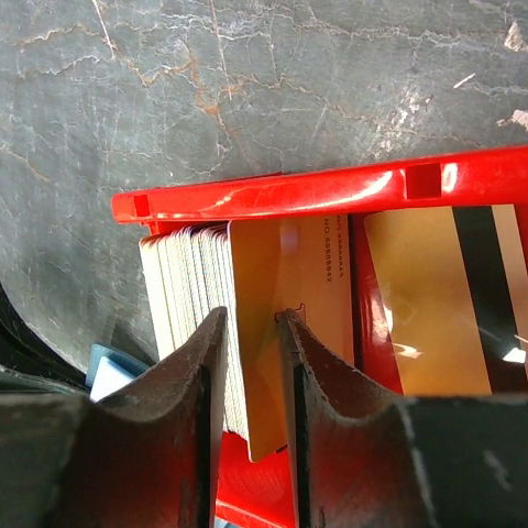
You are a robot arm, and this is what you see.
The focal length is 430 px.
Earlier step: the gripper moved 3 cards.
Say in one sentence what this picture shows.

A gripper's two dark fingers are at a stack of cards held in a red container on a scuffed grey surface.

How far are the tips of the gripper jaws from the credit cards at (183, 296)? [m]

0.026 metres

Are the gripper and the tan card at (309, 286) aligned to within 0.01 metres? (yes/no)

No

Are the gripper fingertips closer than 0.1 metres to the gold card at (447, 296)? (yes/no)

Yes

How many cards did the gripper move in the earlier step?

The gripper moved 3 cards in the earlier step.

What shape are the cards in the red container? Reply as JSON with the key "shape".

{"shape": "rectangular"}

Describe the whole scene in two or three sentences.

A glossy red container holding a stack of plastic-looking cards sits on a worn grey surface with cracks and scratches. Another gold card with a dark stripe lies in the container to the right of the stack. Two dark gripper fingers reach in from the bottom of the view, in front of the stack.

